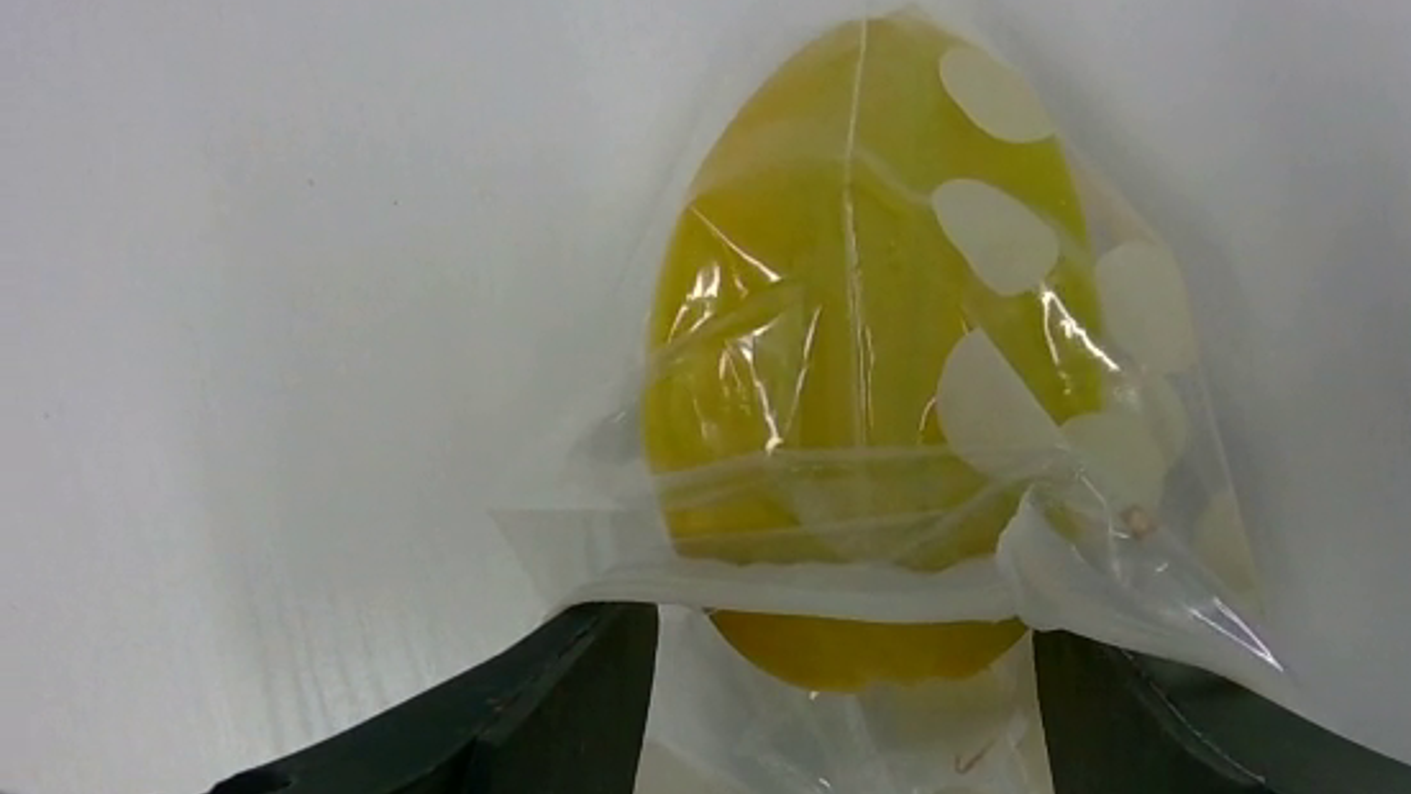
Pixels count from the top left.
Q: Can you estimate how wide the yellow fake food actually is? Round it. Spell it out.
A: Six centimetres.
